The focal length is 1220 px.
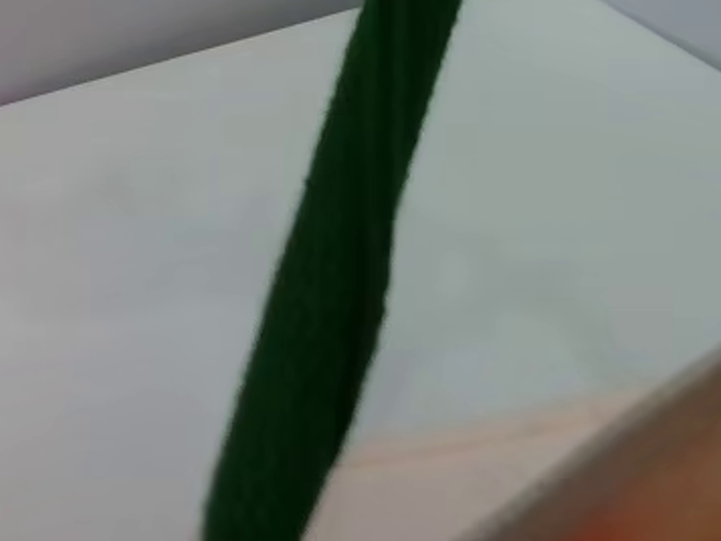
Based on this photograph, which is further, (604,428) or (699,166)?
(699,166)

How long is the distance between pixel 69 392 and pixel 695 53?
0.349 m

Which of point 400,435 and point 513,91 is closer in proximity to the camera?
point 400,435

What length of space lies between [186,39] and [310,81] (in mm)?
121

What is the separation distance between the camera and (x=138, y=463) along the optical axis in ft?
1.428

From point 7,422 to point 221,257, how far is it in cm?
11.8

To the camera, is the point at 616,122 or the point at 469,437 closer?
the point at 469,437

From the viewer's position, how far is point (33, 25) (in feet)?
2.325

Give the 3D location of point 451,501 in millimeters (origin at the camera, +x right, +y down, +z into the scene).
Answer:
(29, 73, 396)

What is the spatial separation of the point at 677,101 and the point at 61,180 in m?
0.306

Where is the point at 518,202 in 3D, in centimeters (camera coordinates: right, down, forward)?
(6.9, -3.0, 53.2)

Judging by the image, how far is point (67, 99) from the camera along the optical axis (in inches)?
27.28

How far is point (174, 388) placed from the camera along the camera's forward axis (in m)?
0.465

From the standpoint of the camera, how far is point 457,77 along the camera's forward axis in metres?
0.640

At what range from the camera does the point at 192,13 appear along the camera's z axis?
0.743m

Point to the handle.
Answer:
(350,227)

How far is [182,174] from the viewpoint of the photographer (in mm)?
601

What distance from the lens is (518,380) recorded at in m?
0.438
